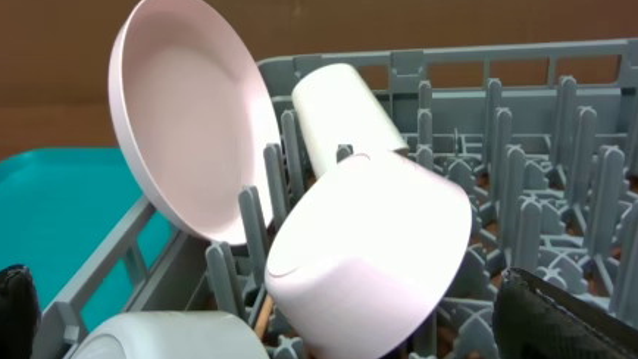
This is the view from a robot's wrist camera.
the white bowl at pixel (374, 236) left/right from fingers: right 48 millimeters
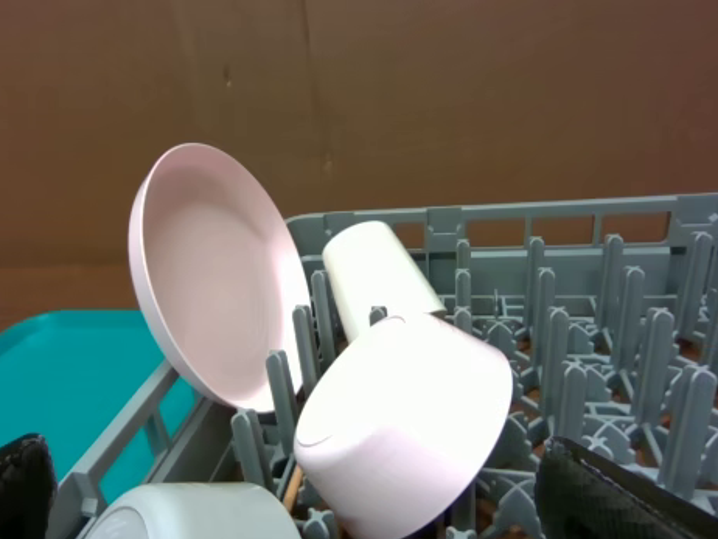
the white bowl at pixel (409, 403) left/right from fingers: right 48 millimeters
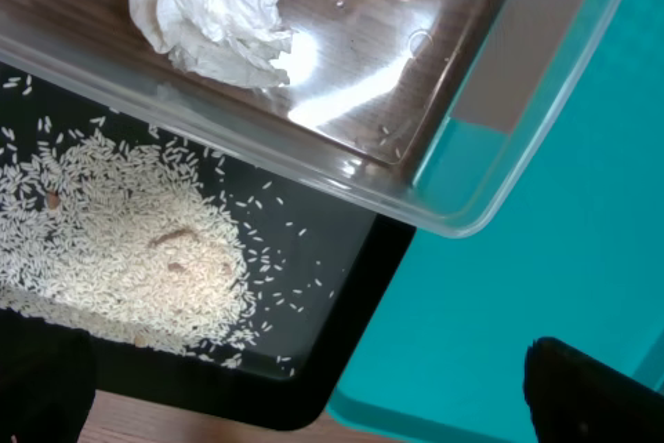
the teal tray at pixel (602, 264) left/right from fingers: right 235 millimeters
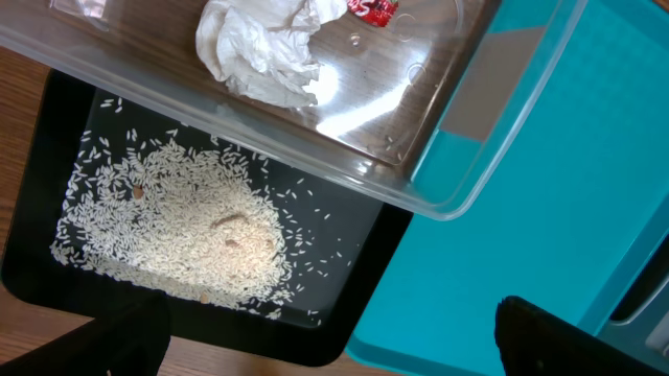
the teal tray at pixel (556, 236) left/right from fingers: right 237 millimeters
